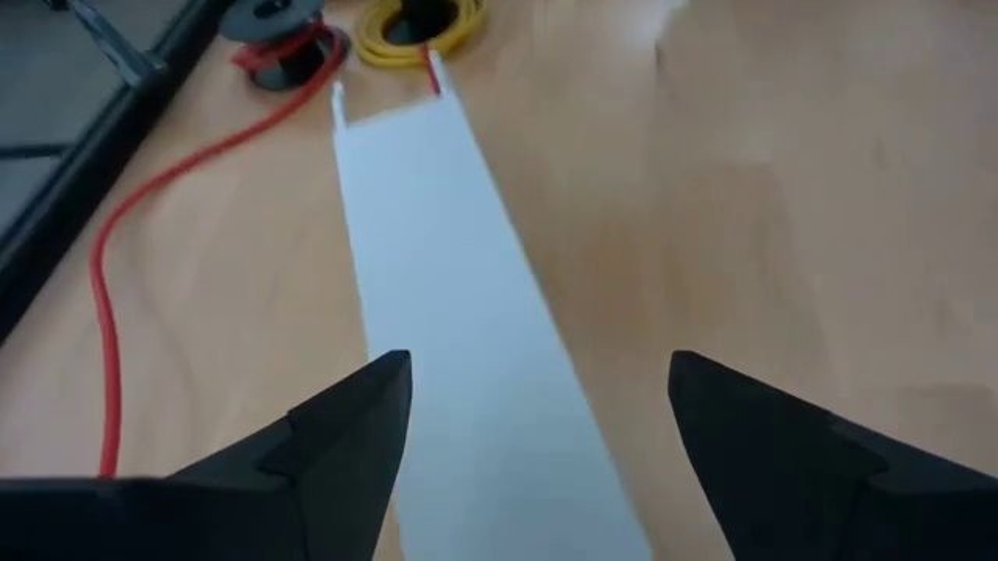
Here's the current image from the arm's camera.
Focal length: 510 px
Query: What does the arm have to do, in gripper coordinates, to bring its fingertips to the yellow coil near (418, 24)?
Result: Left 0.061 m, up 0.100 m, forward 0.240 m
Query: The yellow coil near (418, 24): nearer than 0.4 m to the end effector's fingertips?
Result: Yes
